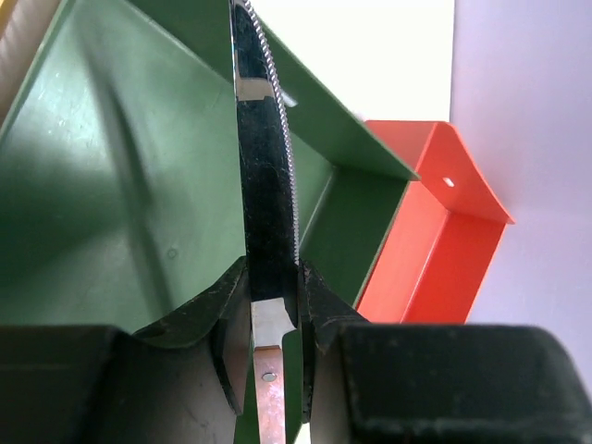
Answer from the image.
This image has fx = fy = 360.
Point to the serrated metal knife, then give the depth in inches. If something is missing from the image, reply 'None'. column 268, row 185, 4.6 inches
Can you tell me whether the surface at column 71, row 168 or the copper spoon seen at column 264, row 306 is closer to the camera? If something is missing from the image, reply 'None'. None
